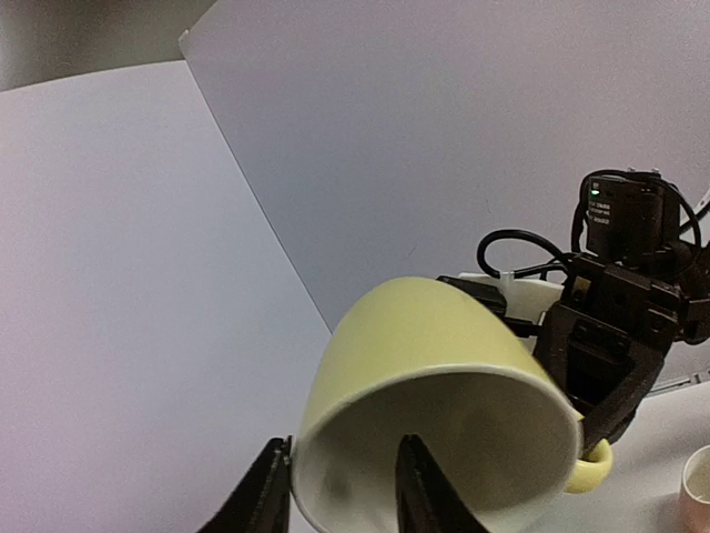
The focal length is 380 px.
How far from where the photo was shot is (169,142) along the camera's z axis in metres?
0.588

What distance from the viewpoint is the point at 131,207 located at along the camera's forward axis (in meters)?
0.506

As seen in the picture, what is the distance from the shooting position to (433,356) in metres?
0.083

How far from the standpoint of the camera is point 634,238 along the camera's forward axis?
0.193 m

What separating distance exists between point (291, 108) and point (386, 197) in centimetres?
22.9

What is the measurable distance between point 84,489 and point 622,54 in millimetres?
896

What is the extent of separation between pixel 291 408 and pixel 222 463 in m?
0.175

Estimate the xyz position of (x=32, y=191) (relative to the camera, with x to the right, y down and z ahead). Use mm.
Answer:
(-422, -92, 384)

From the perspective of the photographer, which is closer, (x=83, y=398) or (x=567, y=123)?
(x=83, y=398)

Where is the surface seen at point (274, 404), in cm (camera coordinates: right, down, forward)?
(-12.2, 25.1, 61.3)

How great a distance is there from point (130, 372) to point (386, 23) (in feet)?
2.029

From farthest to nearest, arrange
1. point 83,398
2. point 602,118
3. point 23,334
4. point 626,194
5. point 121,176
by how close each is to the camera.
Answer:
point 121,176 > point 602,118 > point 83,398 > point 23,334 > point 626,194

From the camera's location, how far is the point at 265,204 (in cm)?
73.1

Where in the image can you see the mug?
[427, 340]

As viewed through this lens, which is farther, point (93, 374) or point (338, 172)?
point (338, 172)

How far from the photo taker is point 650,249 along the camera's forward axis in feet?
0.609

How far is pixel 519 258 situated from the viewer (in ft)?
1.805

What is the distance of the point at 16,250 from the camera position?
1.155ft
